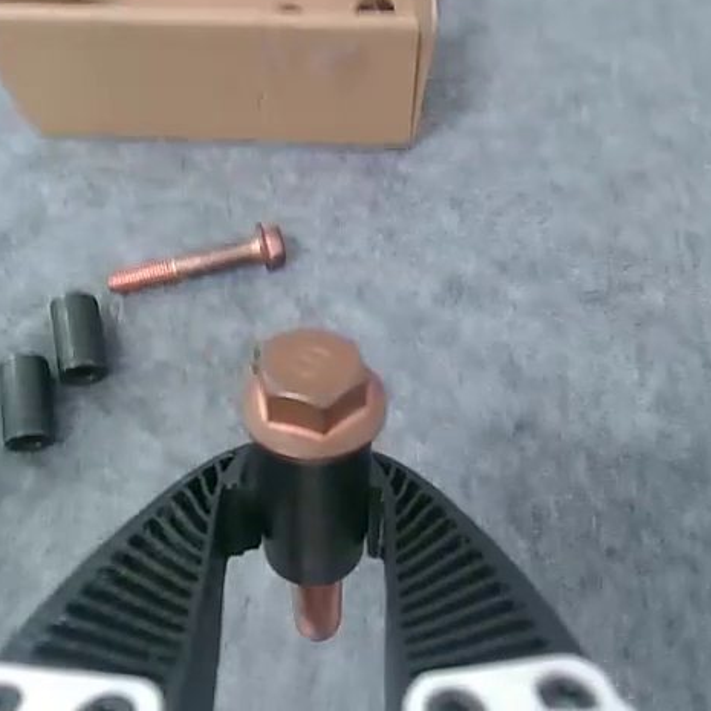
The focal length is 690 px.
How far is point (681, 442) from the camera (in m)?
0.256
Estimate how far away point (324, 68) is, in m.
0.281
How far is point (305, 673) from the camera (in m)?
0.223
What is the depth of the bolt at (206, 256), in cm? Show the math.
True size ≈ 7.0 cm
Endpoints: (119, 270), (284, 244)
Size in pixels = sqrt((284 - 119)^2 + (270 - 244)^2) = 167 px
Depth = focal length * true size / size in pixels = 690 * 7.0 / 167 = 28.9 cm
